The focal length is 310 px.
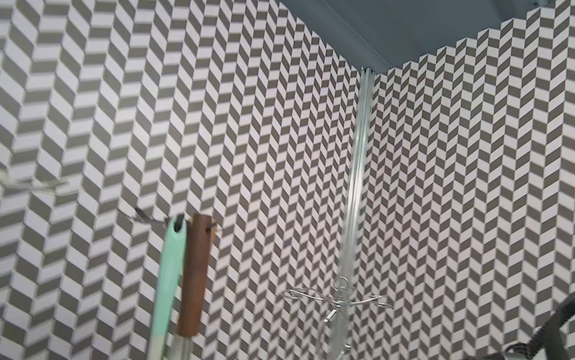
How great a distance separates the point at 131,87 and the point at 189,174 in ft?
0.500

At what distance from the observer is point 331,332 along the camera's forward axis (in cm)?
78.1

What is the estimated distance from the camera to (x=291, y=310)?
0.721m

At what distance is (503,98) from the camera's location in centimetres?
63.2

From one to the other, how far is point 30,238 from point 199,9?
45.9 cm

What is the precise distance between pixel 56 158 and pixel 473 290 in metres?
0.734

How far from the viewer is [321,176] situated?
83.1cm

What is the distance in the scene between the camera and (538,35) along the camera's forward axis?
615 mm

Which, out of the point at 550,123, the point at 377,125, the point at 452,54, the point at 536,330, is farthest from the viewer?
the point at 377,125

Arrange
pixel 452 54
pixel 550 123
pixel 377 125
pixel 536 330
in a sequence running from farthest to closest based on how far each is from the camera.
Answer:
pixel 377 125 > pixel 452 54 > pixel 550 123 > pixel 536 330

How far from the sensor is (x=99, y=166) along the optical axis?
53.5 cm

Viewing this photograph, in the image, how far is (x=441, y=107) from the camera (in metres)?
0.744

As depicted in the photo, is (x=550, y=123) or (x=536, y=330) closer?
(x=536, y=330)

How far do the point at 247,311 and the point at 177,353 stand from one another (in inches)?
13.48

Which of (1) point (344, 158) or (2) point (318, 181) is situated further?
(1) point (344, 158)

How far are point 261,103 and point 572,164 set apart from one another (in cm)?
61.0

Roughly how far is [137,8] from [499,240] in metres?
0.747

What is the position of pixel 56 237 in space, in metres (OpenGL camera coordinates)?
(-0.320, -0.082, -0.489)

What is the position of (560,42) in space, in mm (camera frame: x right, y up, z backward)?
(520, 245, -579)

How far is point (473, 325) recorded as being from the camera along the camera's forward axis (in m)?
0.550

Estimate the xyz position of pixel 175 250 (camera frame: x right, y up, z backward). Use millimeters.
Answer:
(-107, -68, -321)

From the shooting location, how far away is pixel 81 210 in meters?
0.512

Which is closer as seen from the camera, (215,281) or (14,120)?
(14,120)
